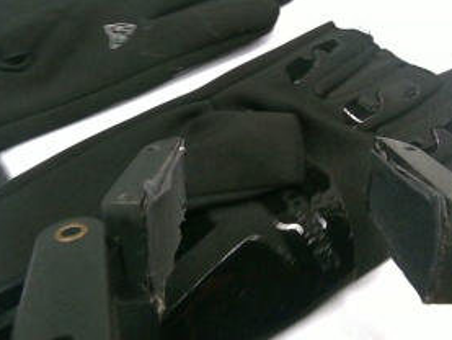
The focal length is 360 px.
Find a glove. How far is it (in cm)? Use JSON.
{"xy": [283, 237], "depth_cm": 12.1}
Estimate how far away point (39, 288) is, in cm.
5.1
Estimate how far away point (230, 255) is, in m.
0.119
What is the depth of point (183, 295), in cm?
10.2
